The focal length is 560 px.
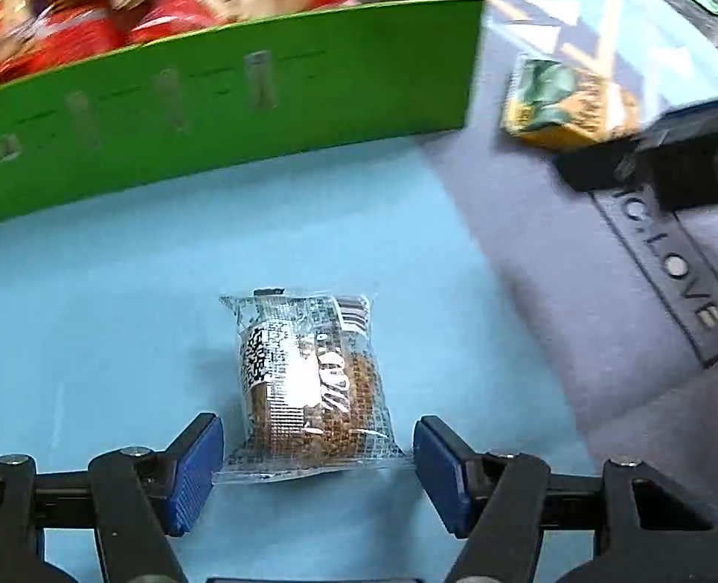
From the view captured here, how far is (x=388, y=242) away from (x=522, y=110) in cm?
9.8

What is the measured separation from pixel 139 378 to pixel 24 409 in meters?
0.047

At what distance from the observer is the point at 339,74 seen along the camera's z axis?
219 millimetres

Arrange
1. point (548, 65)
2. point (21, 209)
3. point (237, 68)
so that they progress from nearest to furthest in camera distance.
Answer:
point (237, 68), point (21, 209), point (548, 65)

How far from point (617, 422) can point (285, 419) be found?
116mm

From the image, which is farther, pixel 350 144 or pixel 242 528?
pixel 350 144

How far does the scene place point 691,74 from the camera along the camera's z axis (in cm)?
30.0

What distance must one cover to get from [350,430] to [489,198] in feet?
0.434

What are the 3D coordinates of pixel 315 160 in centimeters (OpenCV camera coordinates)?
(-1.9, -5.9, 24.5)

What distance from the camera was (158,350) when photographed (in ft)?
0.624

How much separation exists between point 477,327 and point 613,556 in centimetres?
13.6

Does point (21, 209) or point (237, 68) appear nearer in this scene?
point (237, 68)

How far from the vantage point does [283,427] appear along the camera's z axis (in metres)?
0.138

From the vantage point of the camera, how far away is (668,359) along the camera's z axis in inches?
7.43

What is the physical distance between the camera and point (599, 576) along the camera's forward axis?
60mm

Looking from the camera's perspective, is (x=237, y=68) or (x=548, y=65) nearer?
(x=237, y=68)

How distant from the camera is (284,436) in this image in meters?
0.137

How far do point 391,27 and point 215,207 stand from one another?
10.5 cm

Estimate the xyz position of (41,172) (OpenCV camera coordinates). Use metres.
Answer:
(-0.139, -0.054, 0.214)

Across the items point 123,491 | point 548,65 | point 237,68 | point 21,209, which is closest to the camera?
point 123,491

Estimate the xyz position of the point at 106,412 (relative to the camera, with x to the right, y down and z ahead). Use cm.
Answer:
(-8.6, 4.2, 17.6)

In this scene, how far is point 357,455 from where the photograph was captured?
13.9 cm

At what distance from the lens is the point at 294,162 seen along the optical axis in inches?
9.61
